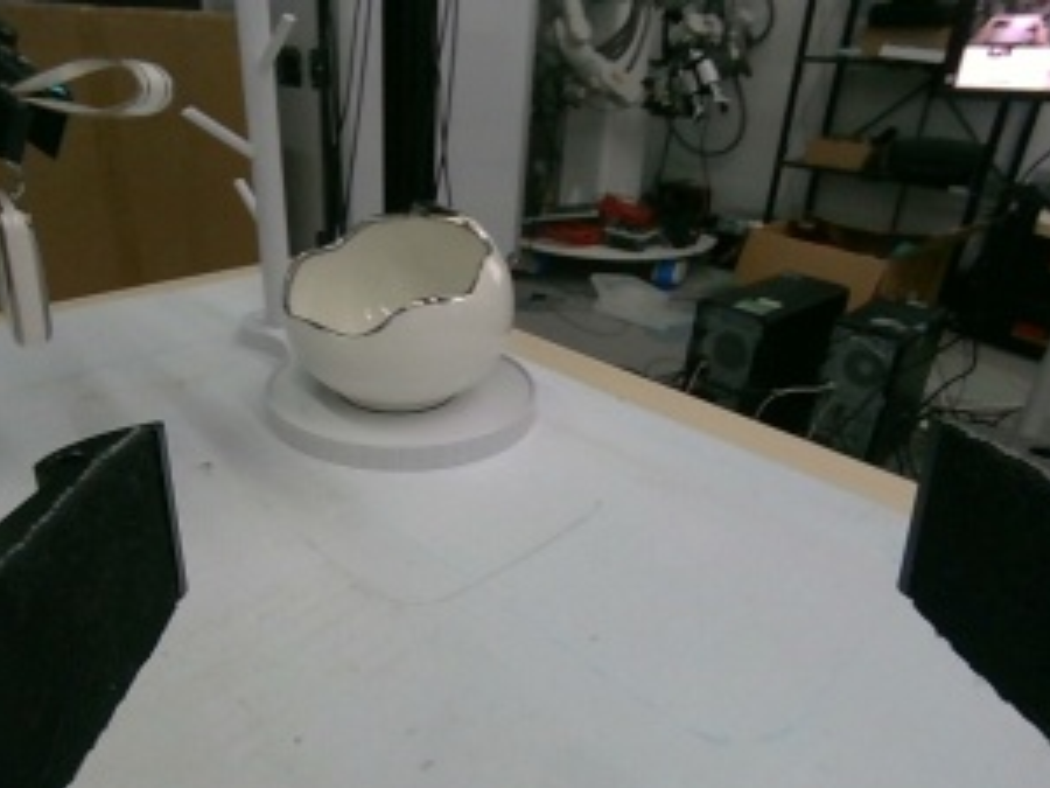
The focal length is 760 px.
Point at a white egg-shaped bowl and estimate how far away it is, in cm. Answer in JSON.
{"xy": [383, 341], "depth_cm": 39.2}
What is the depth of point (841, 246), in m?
2.40
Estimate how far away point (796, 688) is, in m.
0.28
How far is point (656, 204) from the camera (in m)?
3.05
